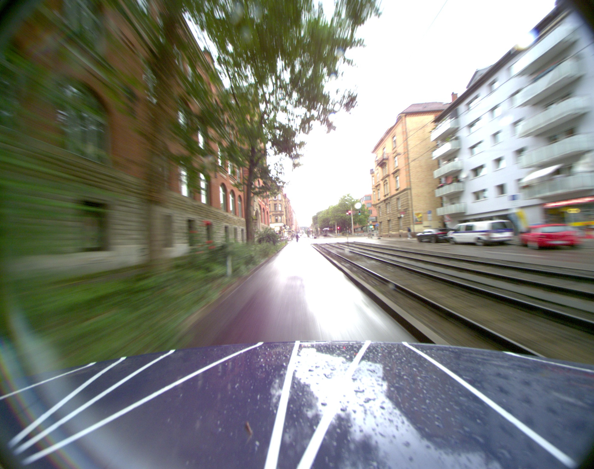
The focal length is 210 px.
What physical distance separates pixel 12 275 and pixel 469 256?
2332cm

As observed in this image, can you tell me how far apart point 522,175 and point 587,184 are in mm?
3926

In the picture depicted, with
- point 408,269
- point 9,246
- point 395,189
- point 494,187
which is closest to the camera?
point 9,246

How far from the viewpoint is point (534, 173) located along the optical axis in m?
17.3

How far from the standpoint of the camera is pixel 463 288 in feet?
24.3

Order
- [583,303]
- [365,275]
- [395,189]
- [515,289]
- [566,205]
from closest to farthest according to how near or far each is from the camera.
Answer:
1. [583,303]
2. [515,289]
3. [365,275]
4. [566,205]
5. [395,189]

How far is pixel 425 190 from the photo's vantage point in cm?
3278

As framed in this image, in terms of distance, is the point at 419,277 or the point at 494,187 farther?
the point at 494,187

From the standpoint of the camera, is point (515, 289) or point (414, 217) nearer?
point (515, 289)

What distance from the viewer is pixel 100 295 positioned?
162 inches

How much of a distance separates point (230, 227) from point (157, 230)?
1722cm

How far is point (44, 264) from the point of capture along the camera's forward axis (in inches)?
64.7

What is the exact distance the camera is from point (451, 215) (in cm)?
2674

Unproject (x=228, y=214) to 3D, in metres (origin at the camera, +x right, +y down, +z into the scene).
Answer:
(-7.17, -2.28, 21.58)

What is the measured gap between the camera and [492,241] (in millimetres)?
15800

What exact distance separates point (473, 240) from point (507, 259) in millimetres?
3606

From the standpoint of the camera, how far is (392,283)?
932 cm

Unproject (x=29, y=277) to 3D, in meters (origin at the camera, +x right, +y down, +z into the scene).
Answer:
(-1.87, 0.28, 1.45)

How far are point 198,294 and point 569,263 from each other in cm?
1837

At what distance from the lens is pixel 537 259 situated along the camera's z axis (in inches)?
492

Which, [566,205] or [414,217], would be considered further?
[414,217]

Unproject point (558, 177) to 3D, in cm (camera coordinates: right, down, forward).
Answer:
(2252, -514, 1803)

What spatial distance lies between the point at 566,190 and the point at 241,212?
2940 centimetres
